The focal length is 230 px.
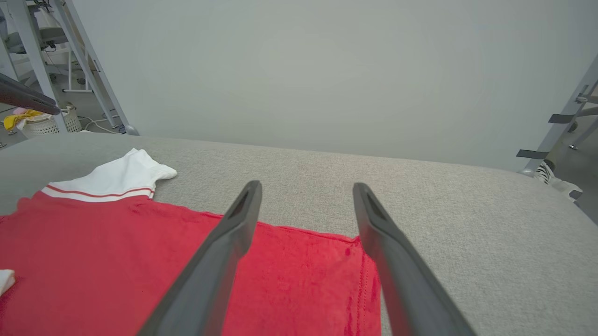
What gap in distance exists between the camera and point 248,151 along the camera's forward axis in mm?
411

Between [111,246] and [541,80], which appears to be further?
[541,80]

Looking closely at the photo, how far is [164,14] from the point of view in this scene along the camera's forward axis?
0.53m

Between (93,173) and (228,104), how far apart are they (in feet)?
1.19

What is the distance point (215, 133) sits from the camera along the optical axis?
70.8 cm

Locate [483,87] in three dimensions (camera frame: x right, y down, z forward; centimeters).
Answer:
(38.6, -16.4, 46.3)

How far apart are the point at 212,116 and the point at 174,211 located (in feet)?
1.50

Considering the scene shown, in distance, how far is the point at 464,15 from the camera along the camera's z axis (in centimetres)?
40.2

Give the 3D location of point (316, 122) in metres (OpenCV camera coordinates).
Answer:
(0.051, -0.118, 0.601)

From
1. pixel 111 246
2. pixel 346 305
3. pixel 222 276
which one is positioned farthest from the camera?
pixel 111 246

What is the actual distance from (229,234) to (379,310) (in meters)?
0.17

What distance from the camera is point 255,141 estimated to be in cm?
68.6

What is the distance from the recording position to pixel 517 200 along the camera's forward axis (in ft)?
0.97

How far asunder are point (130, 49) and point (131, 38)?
3.3cm

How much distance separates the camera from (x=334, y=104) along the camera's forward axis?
0.56 metres

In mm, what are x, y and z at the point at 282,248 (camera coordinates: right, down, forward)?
(-15, 82, 230)

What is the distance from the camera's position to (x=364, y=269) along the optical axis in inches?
8.11

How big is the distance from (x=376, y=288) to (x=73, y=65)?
120.78 inches

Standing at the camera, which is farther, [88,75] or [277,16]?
[88,75]

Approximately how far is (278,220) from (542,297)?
0.26 meters

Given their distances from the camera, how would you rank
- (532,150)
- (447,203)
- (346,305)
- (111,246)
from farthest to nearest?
(532,150)
(447,203)
(111,246)
(346,305)

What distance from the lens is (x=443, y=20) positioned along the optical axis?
41.4 cm

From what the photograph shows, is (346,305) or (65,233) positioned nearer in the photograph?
(346,305)
